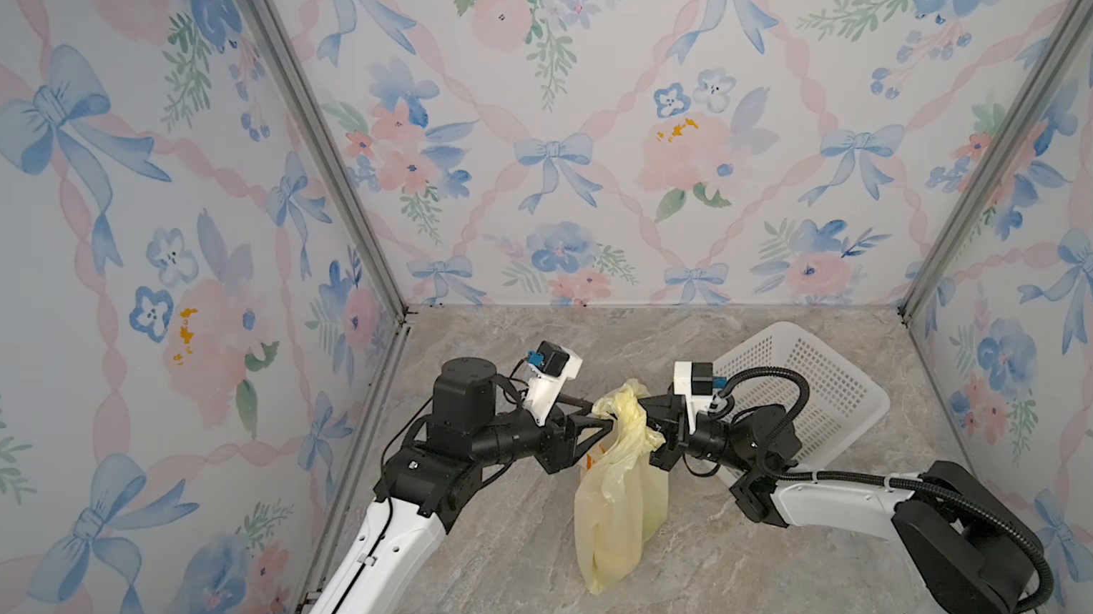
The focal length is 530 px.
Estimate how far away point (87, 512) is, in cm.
53.3
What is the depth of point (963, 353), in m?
1.090
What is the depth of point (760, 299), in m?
1.261
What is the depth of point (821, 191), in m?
1.049
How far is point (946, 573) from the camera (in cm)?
47.4
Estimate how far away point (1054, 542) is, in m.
0.856
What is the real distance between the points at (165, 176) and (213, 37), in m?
0.236
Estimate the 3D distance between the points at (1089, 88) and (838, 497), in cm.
75.5
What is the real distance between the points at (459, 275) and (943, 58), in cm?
99.5
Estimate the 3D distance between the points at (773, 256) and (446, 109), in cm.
71.4
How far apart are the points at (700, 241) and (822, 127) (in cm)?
31.0
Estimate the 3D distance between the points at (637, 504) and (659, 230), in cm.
60.4
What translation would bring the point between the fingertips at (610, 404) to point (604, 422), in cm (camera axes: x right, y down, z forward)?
-0.8, 2.1, -1.4
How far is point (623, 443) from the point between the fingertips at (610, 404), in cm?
5.4
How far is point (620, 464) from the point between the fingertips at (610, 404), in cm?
8.1
